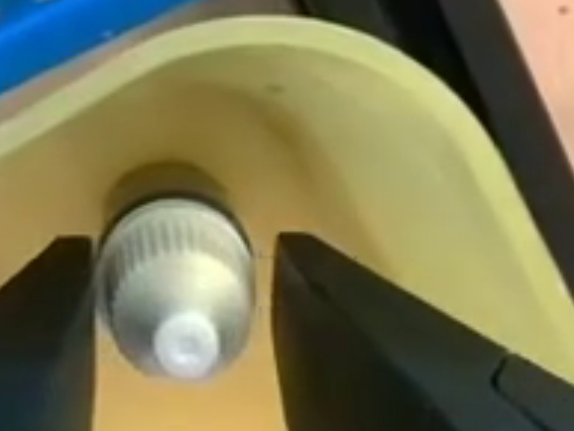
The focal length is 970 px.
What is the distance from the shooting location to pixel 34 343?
0.077m

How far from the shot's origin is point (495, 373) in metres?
0.077

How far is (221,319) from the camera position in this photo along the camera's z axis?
3.75 inches

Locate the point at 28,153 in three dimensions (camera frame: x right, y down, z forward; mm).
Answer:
(-35, -8, 128)

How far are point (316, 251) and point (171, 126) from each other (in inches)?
1.40

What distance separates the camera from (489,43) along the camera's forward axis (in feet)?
0.442

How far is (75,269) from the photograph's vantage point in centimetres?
9.4

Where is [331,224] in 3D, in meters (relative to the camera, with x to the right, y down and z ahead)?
(0.005, 0.001, 0.135)

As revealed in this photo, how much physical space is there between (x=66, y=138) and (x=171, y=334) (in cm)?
4.5

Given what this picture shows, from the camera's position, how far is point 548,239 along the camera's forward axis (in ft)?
0.473

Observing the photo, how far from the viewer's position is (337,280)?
94 mm

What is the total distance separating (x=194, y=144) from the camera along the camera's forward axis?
131 mm

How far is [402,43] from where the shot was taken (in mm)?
133

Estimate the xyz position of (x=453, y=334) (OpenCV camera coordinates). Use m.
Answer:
(0.013, 0.009, 0.084)
